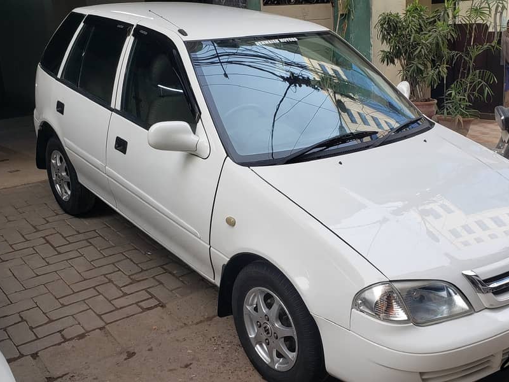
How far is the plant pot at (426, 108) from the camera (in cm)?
706.2
